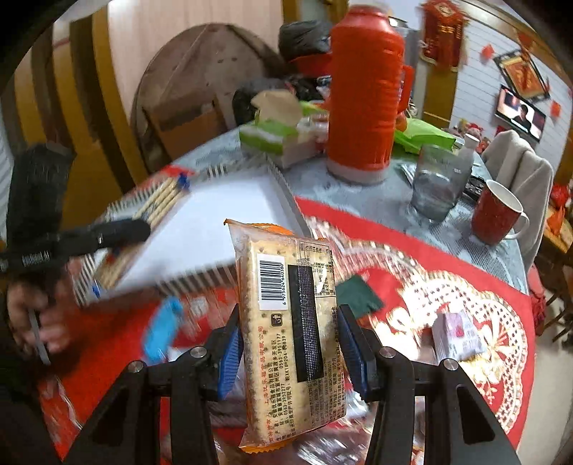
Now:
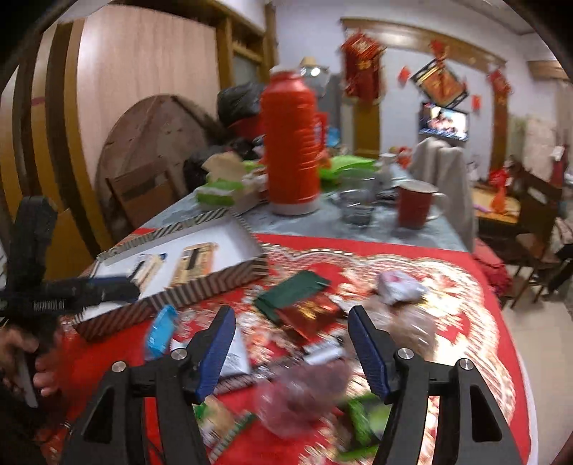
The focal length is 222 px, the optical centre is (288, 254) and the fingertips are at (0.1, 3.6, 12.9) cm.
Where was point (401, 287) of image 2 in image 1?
[460, 346]
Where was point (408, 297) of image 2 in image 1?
[462, 359]
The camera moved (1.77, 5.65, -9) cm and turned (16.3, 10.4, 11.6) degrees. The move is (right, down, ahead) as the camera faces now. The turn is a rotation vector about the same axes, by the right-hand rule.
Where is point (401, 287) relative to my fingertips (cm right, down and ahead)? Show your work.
In image 1: (460, 346)
Lens distortion: too large to triangulate
Depth ≈ 23.8 cm
Right of the camera ≈ 13.5 cm
Down from the camera ≈ 4.0 cm
From the fingertips = (right, down, depth) - fingertips = (13.5, 4.0, 23.8) - (0.1, 3.6, 12.9) = (13.4, 0.4, 10.9) cm
Between the fingers? no
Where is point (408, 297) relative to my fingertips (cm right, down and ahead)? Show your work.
In image 1: (462, 359)
Lens distortion: too large to triangulate
Depth ≈ 23.4 cm
Right of the camera ≈ 14.5 cm
Down from the camera ≈ 5.2 cm
From the fingertips = (right, down, depth) - fingertips = (14.5, 5.2, 23.4) - (0.1, 3.6, 12.9) = (14.4, 1.6, 10.5) cm
Between the fingers? no
